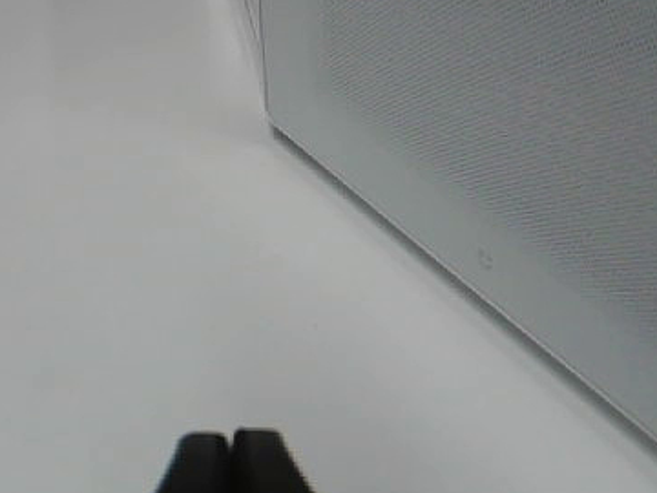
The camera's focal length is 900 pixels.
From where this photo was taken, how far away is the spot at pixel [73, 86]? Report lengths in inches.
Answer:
22.2
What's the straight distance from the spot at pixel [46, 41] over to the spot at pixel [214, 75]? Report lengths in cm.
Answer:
12.6
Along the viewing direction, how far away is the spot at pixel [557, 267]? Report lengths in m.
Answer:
0.373
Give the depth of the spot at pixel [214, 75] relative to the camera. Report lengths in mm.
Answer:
565
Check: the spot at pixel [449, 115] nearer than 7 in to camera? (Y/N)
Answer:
N
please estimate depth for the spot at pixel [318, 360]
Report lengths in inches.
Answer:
16.5
